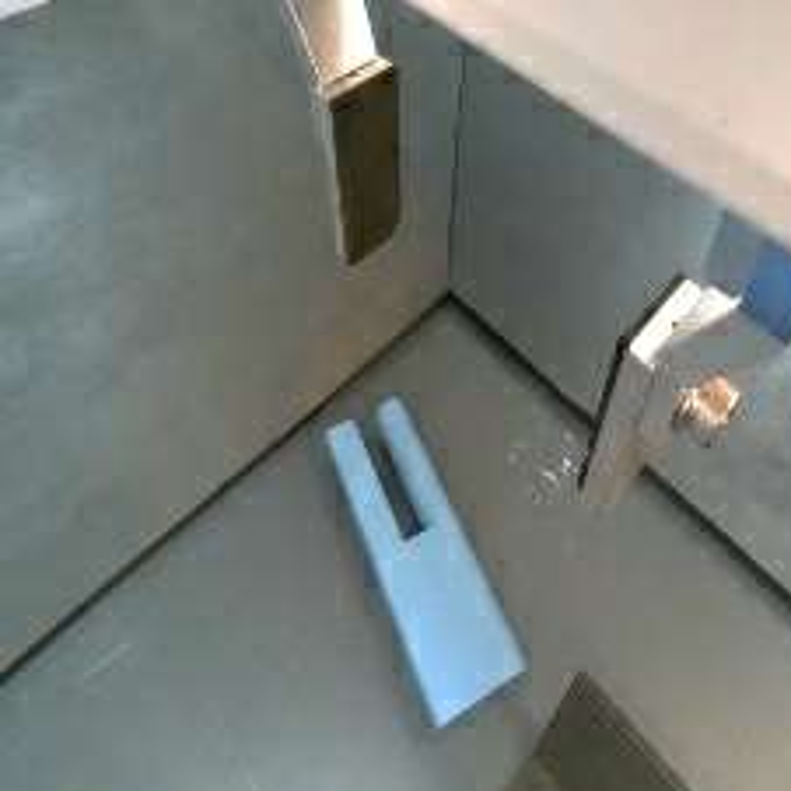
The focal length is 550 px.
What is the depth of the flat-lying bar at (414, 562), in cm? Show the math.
Actual size ~ 5.1 cm
Edge pixels: (374, 579), (465, 543)
Size in the image = sqrt((465 - 374)**2 + (579 - 543)**2) = 98 px
Depth = focal length * actual size / size in the image = 550 * 5.1 / 98 = 28.6 cm
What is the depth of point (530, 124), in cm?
38.2
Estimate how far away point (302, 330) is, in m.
0.355
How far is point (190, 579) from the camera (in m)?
0.310
